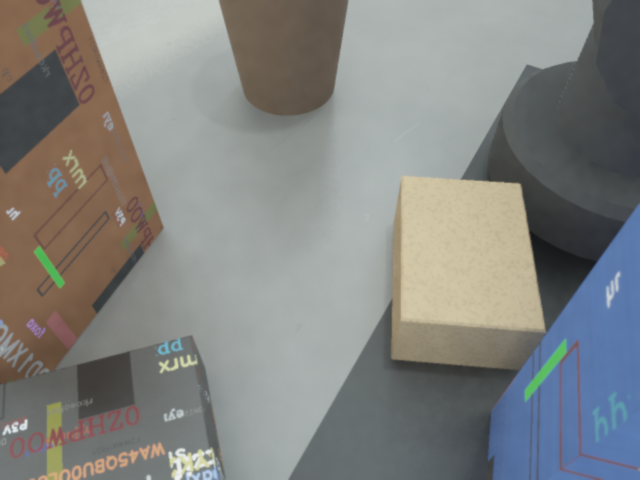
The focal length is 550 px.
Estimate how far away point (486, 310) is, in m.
0.189
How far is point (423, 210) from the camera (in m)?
0.216
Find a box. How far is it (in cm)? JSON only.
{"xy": [463, 275], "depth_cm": 19.8}
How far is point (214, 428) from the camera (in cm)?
18.9
